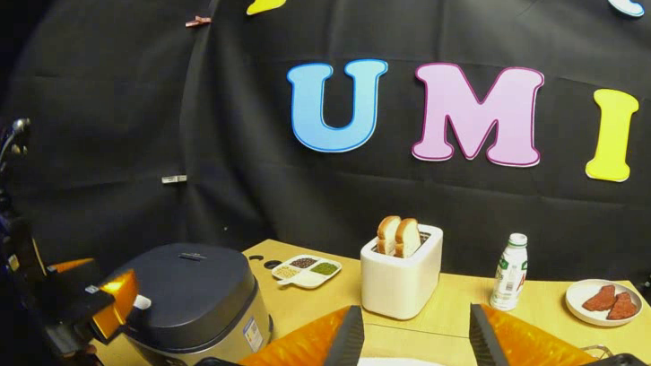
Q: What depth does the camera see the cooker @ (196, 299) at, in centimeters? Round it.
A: 31 cm.
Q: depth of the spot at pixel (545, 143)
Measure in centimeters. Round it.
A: 63 cm.
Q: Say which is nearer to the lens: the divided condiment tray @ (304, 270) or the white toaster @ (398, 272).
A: The white toaster.
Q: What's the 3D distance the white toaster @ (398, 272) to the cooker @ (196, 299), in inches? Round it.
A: 14 in.
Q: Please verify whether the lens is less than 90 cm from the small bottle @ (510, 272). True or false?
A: True.
